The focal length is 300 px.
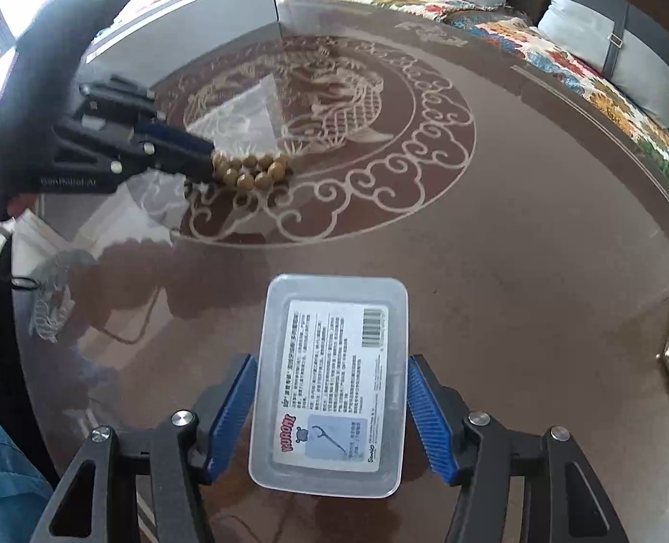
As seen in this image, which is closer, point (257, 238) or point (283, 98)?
point (257, 238)

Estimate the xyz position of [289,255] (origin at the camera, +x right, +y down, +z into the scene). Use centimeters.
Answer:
(-2.5, -0.9, 16.8)

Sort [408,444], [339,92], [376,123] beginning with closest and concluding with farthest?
1. [408,444]
2. [376,123]
3. [339,92]

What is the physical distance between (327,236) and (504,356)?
12.2 centimetres

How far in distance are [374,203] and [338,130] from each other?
0.257 ft

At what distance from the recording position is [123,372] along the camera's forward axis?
142 mm

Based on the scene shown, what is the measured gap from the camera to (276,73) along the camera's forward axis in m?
0.265

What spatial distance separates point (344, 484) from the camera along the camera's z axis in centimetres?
8.7

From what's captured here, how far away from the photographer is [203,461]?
59 millimetres

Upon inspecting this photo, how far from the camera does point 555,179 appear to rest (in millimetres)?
186

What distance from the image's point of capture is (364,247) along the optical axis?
0.548ft

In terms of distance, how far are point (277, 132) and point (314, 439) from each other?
0.704 feet

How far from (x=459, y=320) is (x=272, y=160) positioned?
0.510ft

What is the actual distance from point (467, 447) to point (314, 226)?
0.464 ft

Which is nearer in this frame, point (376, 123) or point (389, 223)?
point (389, 223)

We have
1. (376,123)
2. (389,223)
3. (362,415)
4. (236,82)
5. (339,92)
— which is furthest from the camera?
(236,82)

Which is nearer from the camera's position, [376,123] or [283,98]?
[376,123]

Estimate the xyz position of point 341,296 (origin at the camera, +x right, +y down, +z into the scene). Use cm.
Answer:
(0.3, 1.0, 11.7)

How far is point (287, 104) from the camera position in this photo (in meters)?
0.233

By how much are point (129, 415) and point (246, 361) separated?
10.6cm

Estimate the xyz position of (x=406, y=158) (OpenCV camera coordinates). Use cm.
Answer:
(5.1, -8.1, 19.6)

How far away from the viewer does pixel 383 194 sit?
0.183m

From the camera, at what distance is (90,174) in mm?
108
